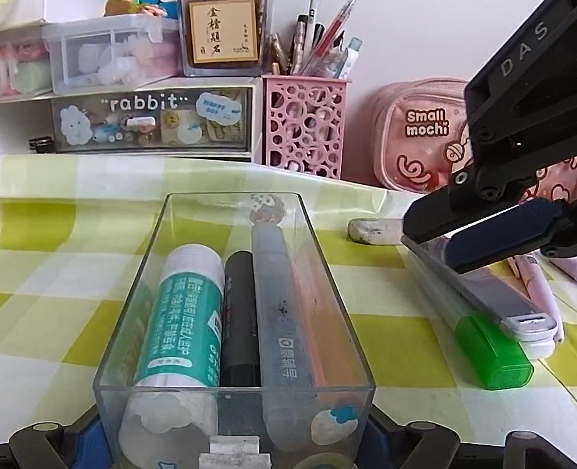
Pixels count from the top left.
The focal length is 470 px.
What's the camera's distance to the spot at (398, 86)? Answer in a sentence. The estimated depth of the spot at (398, 86) from the camera is 422 millimeters.
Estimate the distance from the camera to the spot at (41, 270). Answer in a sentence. In this image, the depth of the spot at (41, 270) is roughly 249 millimeters.
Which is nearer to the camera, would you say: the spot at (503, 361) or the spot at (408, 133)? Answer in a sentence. Measured from the camera, the closer of the spot at (503, 361) and the spot at (408, 133) is the spot at (503, 361).
